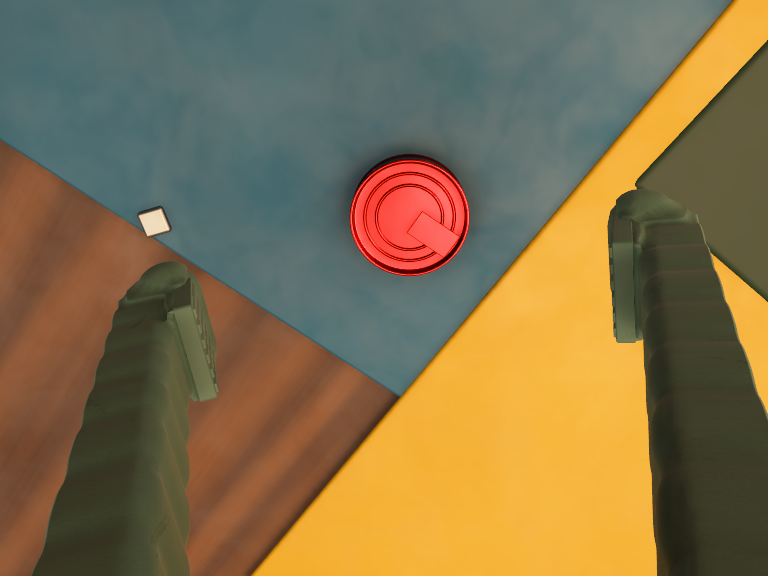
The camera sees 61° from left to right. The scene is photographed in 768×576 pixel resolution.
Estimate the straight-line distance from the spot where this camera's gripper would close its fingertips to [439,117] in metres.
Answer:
0.13

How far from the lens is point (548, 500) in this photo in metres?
0.41

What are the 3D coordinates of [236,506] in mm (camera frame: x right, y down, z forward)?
(-97, 143, 426)

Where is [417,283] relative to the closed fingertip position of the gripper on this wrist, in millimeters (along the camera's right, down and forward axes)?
(12, 0, 129)

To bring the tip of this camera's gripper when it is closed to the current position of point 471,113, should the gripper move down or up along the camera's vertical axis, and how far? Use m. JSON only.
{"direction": "up", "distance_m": 0.085}

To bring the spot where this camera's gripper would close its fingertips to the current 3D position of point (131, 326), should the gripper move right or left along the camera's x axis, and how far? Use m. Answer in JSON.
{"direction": "left", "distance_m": 0.082}

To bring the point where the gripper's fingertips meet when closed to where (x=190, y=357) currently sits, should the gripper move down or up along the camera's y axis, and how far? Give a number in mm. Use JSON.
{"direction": "down", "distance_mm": 24}

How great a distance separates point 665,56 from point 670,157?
0.161 ft

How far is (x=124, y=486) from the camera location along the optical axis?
0.374 feet

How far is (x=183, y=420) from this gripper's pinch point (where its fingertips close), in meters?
0.09

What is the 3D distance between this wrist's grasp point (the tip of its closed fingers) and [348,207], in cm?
12.4

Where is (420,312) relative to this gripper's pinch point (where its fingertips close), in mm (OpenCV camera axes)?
(14, 17, 135)

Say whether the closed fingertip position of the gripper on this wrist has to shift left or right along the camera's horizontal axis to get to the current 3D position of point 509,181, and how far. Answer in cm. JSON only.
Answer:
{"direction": "right", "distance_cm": 5.9}

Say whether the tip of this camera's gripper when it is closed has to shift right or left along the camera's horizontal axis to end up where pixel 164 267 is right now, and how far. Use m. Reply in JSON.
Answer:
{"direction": "left", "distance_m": 0.081}

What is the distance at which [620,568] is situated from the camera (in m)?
0.43

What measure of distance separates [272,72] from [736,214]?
24.9cm

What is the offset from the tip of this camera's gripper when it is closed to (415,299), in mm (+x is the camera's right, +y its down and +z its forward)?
(11, 9, 132)

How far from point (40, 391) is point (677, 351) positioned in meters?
0.39

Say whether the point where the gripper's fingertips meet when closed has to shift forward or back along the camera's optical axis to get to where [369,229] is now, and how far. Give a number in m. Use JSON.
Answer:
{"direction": "forward", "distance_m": 0.105}

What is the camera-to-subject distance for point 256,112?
0.33 meters
